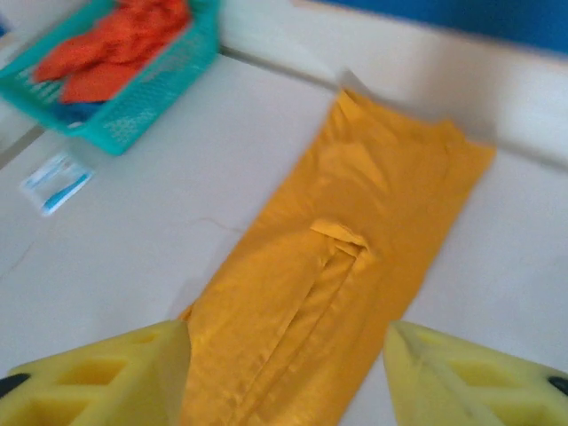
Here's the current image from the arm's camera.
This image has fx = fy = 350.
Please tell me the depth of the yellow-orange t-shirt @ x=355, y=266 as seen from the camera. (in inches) It's 16.7 in away.
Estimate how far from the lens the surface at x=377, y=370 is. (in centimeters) Estimated at 37.0 cm.
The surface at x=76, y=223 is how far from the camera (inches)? It's roughly 21.0 in from the lens.
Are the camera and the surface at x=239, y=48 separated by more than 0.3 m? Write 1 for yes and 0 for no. 1
